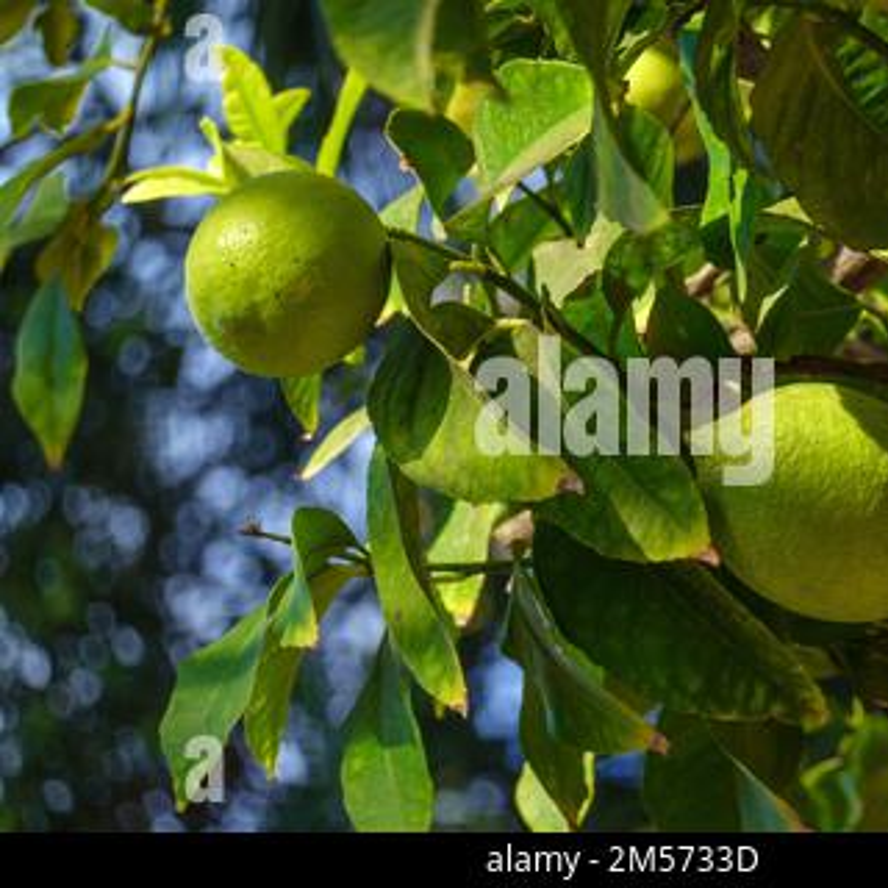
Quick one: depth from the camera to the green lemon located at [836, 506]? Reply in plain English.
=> The z-distance from the camera to the green lemon located at [836, 506] is 81.6 cm.
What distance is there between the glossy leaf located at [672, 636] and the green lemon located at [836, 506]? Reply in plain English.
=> The glossy leaf located at [672, 636] and the green lemon located at [836, 506] are 5.7 cm apart.
